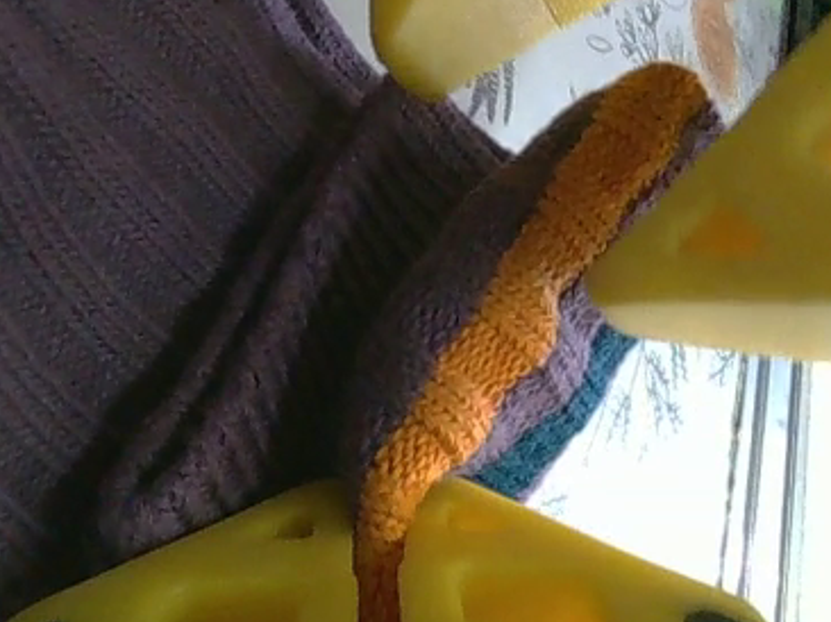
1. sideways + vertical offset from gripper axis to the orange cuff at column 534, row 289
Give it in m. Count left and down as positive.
-0.016, -0.025
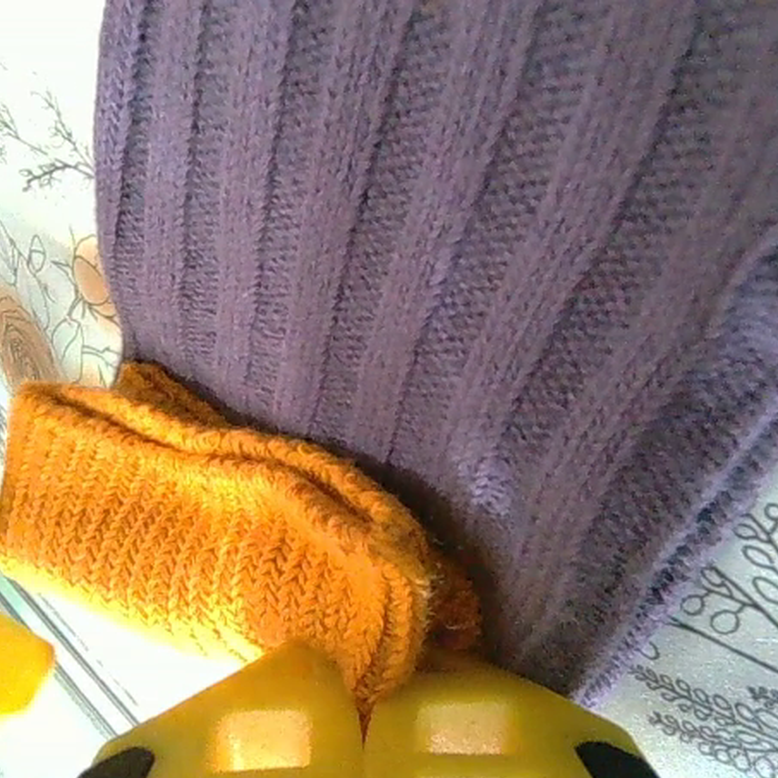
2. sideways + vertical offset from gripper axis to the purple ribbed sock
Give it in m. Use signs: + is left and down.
-0.012, -0.057
